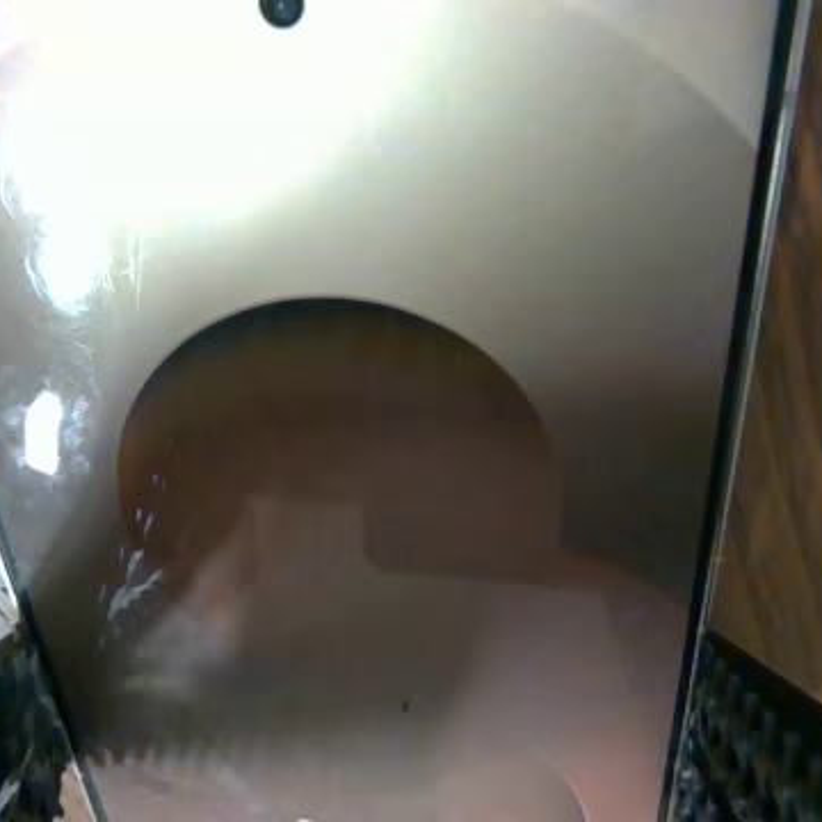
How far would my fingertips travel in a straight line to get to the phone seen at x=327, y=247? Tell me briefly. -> The gap between the jaw tips and the phone seen at x=327, y=247 is about 2.2 inches.
